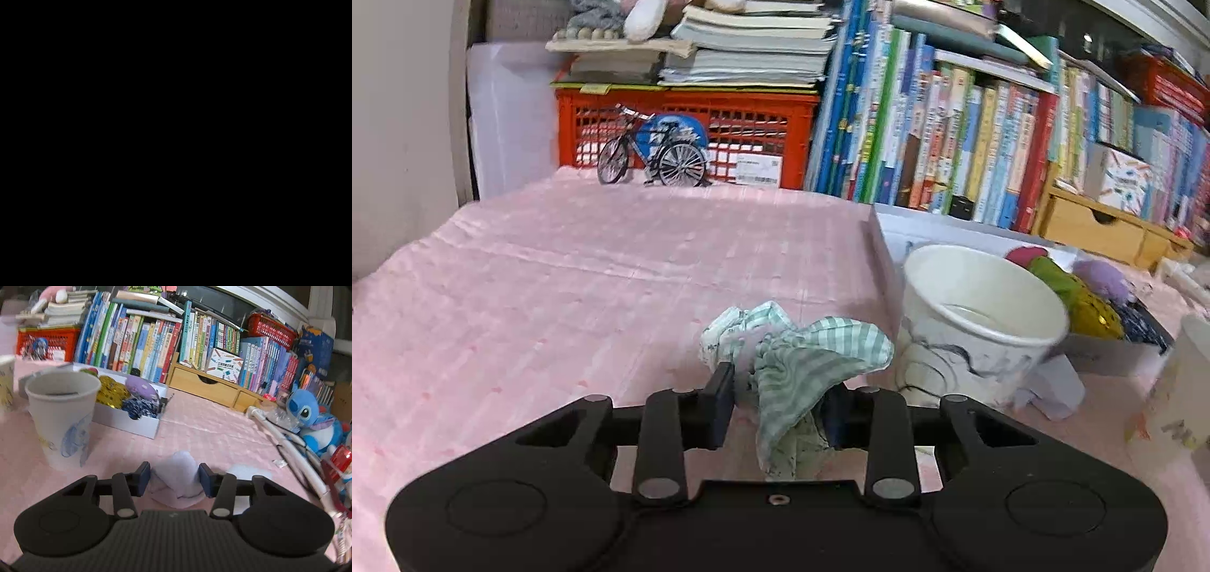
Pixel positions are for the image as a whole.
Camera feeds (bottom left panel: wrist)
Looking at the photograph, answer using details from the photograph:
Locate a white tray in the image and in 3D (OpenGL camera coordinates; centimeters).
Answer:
[132,422], at (-6.2, 0.6, -23.5)

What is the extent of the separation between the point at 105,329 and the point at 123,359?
0.458 feet

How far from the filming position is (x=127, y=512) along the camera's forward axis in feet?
0.19

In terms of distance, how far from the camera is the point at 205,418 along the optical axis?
395 millimetres

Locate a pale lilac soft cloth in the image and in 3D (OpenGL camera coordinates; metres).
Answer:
(178, 473), at (0.003, -0.036, -0.123)

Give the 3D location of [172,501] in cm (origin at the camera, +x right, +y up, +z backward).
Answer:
(-0.2, -6.3, -12.9)

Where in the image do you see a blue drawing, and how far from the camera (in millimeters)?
(73,439), 129 millimeters

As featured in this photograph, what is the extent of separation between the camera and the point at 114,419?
0.763 feet

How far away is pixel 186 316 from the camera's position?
1.568 feet

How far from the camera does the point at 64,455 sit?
0.13 m

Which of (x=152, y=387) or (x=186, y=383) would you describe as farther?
(x=186, y=383)

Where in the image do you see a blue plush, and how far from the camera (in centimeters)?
(312,420), 40.2 centimeters

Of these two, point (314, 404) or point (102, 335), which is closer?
point (314, 404)

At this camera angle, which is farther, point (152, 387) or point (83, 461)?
point (152, 387)

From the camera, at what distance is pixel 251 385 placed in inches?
21.76

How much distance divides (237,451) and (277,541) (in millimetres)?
277

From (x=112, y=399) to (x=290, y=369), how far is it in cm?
67.1

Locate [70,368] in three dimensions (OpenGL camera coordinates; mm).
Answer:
(-300, 169, -382)

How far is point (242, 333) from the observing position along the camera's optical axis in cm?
56.8

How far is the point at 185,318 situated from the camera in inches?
18.98

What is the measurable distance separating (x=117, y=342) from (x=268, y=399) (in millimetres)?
600
